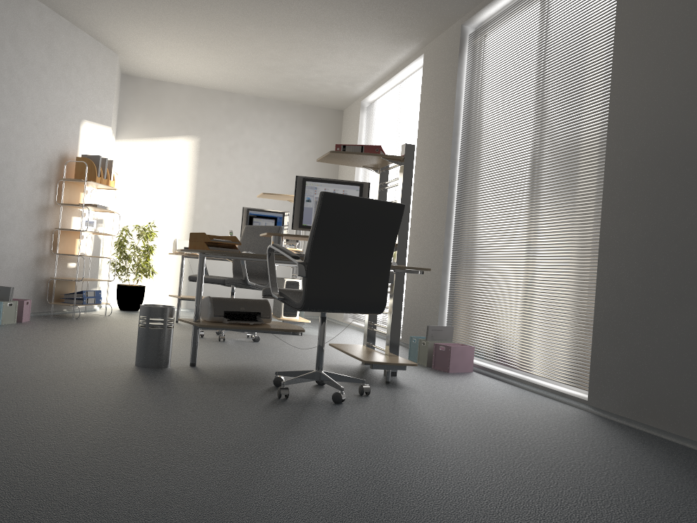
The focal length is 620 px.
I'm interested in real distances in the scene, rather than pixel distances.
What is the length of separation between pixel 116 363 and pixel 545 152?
3102 mm

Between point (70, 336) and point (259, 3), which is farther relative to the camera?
point (259, 3)

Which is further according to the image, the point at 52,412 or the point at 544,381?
the point at 544,381

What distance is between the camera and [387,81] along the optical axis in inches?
285

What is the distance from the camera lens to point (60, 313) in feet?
21.5

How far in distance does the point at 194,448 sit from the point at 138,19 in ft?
17.1

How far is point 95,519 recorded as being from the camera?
5.08ft

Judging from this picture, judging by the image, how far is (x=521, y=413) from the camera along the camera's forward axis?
326 centimetres

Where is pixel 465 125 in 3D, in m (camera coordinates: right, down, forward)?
(1.02, -1.18, 5.42)

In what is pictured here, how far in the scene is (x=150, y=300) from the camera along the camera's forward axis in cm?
816

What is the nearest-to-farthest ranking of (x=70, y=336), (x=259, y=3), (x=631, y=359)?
(x=631, y=359)
(x=70, y=336)
(x=259, y=3)

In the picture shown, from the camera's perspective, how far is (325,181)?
14.2 ft

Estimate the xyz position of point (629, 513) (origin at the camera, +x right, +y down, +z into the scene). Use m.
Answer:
(0.85, 0.76, 1.89)

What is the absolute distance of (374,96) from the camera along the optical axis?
25.9 feet

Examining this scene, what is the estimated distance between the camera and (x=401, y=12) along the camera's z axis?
216 inches

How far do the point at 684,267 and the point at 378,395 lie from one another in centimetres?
167

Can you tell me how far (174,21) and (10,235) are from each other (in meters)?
2.57

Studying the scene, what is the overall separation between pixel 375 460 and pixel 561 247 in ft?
7.57

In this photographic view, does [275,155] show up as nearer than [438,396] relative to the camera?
No

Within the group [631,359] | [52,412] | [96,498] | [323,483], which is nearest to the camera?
[96,498]

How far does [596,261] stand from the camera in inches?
143

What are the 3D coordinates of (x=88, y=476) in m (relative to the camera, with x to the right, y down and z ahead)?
(-0.76, 0.63, 1.84)

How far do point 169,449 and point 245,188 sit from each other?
21.7ft
